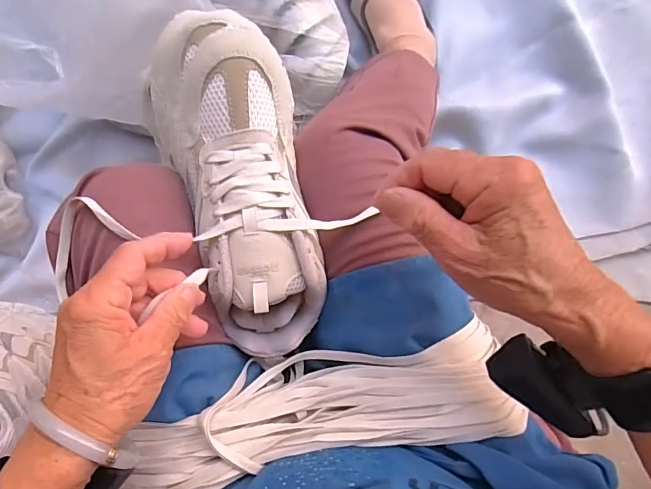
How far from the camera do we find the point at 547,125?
2.534ft

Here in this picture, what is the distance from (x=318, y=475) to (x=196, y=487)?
89mm

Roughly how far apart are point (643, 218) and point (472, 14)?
0.396 meters

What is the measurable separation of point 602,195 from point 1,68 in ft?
2.852

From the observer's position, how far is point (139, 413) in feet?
0.747

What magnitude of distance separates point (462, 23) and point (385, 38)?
0.549 feet

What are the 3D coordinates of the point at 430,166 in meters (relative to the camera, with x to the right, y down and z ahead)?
(0.052, -0.039, 0.259)

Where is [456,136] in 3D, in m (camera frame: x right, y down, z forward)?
(0.176, -0.146, 0.707)

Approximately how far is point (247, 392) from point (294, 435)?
4.8cm

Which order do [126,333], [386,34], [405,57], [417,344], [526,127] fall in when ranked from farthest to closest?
[526,127]
[386,34]
[405,57]
[417,344]
[126,333]

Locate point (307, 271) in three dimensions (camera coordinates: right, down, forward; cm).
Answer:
(-1.5, 2.1, 32.7)

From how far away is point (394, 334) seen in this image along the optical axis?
13.65 inches

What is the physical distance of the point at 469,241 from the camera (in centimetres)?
25.0

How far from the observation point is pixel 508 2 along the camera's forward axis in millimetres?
768

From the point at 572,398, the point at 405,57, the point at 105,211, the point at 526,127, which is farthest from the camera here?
the point at 526,127

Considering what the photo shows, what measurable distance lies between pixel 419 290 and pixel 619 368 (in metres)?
0.135

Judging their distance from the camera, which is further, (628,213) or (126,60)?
(628,213)

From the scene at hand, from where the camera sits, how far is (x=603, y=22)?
80.9cm

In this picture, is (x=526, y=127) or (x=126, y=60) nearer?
(x=126, y=60)

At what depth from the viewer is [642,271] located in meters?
0.787

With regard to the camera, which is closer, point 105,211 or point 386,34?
point 105,211

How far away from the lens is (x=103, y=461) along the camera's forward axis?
0.208m

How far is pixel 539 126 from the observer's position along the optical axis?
769mm
